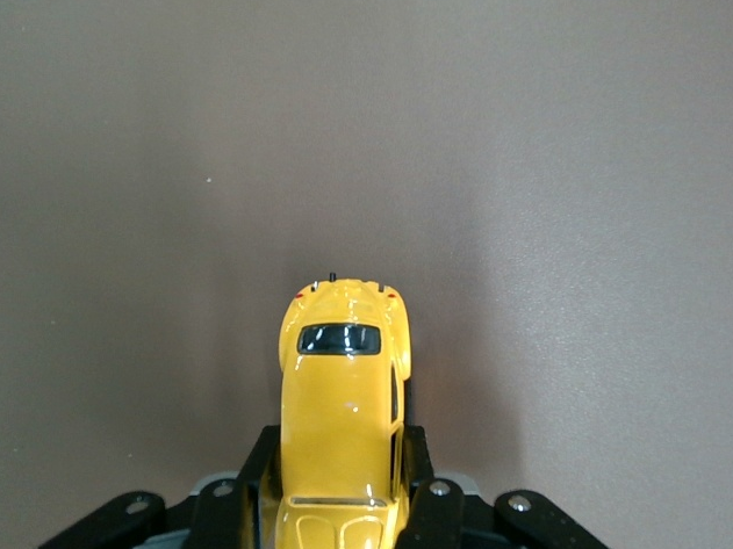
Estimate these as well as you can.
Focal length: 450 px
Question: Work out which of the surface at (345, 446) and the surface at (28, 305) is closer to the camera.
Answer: surface at (345, 446)

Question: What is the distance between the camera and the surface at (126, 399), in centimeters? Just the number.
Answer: 18.5

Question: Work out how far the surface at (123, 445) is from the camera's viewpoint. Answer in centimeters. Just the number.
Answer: 18.4

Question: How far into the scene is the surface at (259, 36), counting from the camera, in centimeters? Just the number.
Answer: 18.5

